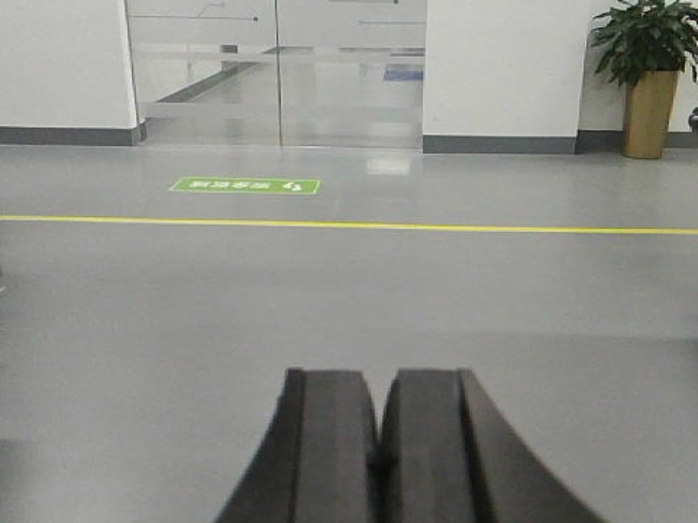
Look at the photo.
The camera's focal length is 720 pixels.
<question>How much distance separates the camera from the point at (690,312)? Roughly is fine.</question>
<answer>7 feet</answer>
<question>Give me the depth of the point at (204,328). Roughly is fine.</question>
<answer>7 feet</answer>
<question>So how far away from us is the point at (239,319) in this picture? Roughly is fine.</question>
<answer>8 feet</answer>
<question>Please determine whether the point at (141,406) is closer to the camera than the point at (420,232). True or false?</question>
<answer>true</answer>
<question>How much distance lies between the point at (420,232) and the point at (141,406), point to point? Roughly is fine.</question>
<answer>5 feet</answer>
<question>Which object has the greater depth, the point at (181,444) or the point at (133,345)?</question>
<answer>the point at (133,345)</answer>
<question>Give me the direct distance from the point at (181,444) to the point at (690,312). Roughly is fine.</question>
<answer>5 feet</answer>
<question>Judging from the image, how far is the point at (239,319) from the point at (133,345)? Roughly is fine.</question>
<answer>1 foot</answer>
